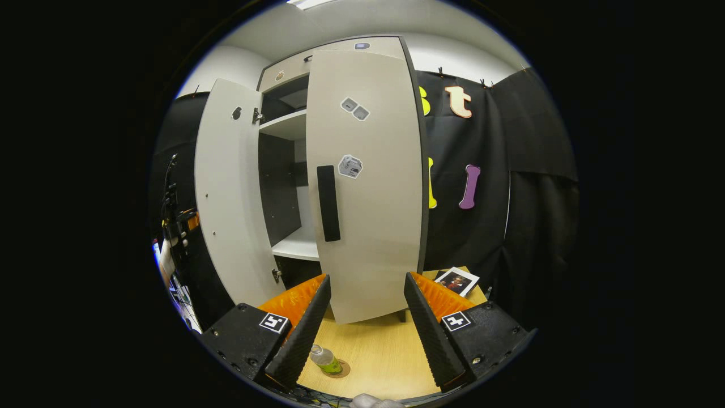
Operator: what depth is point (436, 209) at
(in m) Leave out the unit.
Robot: 0.921
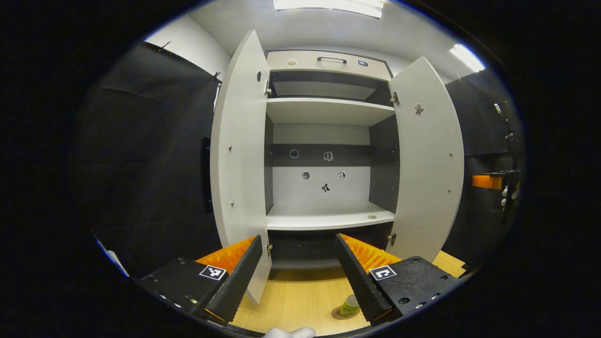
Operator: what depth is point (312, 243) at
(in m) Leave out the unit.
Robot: 0.638
